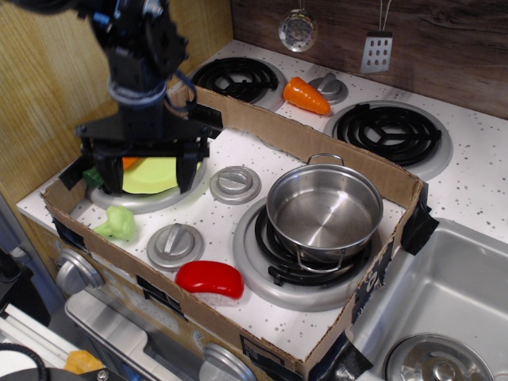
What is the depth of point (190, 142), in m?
0.38
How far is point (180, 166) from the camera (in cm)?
38.6
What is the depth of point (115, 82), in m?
0.33
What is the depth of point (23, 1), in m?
0.21
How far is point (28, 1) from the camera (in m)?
0.21
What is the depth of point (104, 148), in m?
0.38
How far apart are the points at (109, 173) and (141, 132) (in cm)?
5.4
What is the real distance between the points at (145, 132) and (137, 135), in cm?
0.7
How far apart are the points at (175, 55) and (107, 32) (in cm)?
4.5
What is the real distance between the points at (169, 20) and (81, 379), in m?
0.21
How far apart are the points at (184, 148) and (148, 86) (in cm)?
7.2
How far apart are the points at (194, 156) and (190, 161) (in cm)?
0.6
